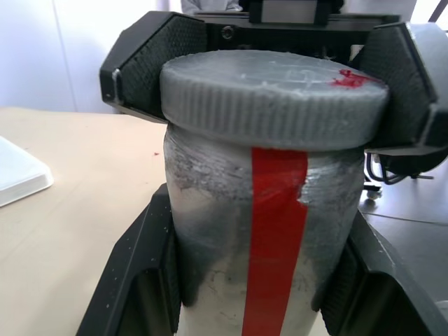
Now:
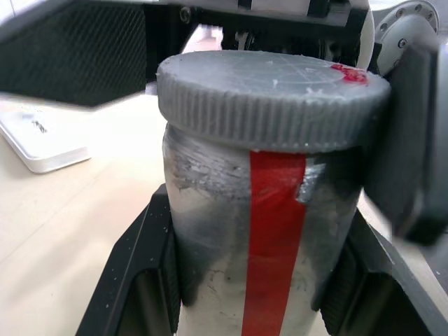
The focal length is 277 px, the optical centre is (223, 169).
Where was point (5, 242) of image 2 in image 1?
out of view
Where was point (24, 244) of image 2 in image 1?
out of view
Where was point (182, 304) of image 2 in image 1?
on the gripper
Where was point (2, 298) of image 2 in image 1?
out of view
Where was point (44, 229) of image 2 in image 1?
out of view
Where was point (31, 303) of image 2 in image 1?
out of view
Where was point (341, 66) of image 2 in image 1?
on the gripper
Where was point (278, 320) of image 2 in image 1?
on the gripper
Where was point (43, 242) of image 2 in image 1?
out of view
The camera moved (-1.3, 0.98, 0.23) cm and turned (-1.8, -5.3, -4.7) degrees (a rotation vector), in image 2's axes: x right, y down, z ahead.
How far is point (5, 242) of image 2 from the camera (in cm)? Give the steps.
Same point in image 1: out of view, so can't triangulate
Depth ≈ 25.6 cm
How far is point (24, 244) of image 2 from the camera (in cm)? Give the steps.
Same point in image 1: out of view, so can't triangulate
Depth ≈ 25.5 cm
